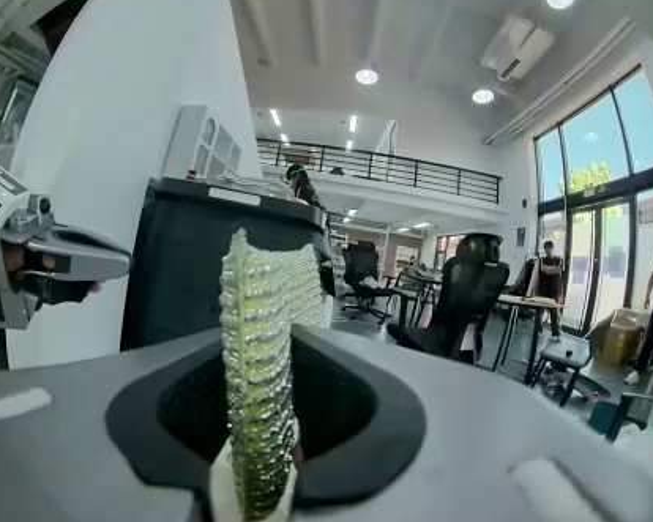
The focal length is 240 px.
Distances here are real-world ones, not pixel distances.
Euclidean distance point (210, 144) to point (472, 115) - 6.16 meters
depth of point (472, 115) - 4.91 meters
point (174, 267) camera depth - 0.55 meters
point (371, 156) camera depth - 5.48 meters
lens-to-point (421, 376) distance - 0.07 meters
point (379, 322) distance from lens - 3.38 meters
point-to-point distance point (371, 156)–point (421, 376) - 6.06 meters
